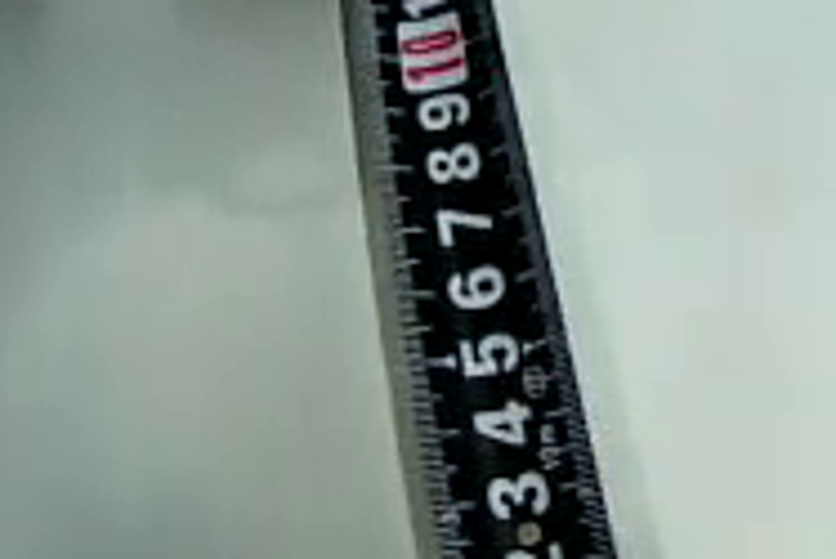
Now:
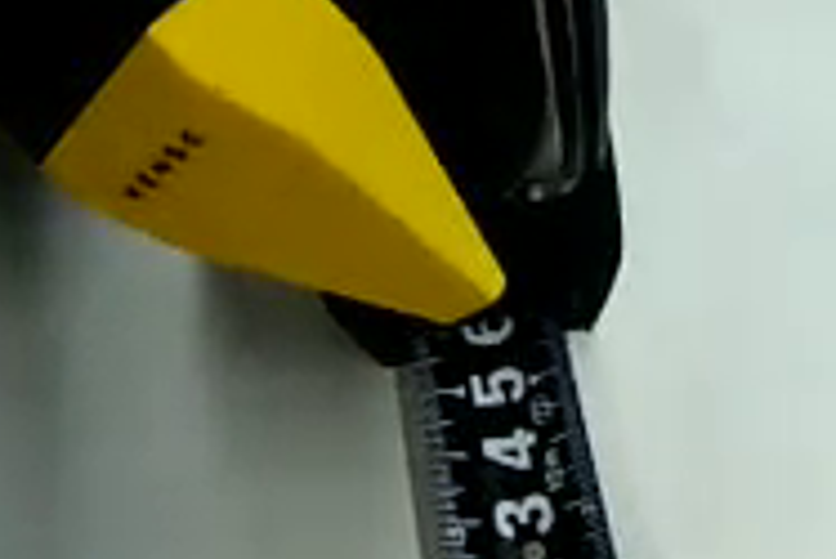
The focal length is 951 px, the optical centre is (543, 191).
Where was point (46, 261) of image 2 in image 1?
out of view
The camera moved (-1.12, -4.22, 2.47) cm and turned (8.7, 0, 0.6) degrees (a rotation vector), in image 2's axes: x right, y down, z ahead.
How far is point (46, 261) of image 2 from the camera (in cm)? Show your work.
In image 1: out of view, so can't triangulate
Depth by eye ≈ 16.3 cm
